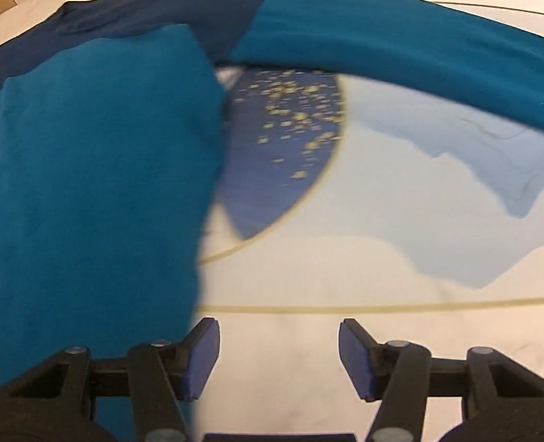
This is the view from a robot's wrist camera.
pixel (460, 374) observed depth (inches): 3
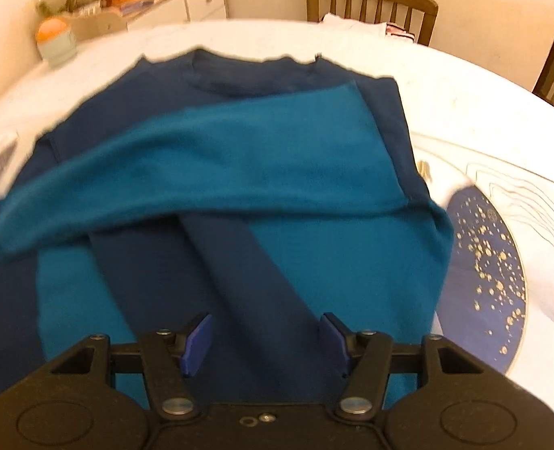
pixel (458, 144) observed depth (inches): 11
